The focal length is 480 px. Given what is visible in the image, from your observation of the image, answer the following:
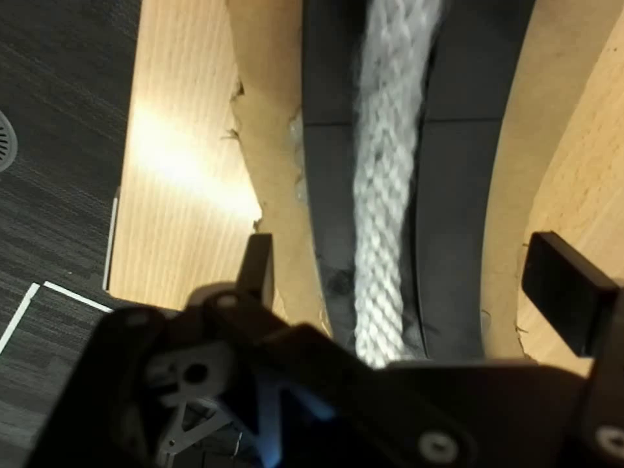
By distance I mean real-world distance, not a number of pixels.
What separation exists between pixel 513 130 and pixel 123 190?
171mm

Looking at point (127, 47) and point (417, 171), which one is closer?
point (417, 171)

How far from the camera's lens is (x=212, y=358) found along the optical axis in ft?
0.373

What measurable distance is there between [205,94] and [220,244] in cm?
8.0

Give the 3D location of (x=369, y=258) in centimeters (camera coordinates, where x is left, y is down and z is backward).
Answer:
(-2.0, 0.8, -16.4)

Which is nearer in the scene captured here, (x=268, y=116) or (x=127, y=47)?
(x=268, y=116)

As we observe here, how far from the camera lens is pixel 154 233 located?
0.242m

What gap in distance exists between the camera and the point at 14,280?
1326mm

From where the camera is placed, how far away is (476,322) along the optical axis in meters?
0.200

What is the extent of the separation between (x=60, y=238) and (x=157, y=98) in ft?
3.970

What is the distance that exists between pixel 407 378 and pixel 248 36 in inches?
4.49

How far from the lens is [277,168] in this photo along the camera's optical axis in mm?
170

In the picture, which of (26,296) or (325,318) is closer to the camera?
(325,318)

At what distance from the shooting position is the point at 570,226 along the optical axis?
0.271 meters

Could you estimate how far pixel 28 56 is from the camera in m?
1.019

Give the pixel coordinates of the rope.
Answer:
[387,162]

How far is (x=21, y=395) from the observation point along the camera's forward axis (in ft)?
5.190

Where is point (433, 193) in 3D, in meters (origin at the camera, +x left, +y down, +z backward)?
(-0.041, -0.014, -0.159)
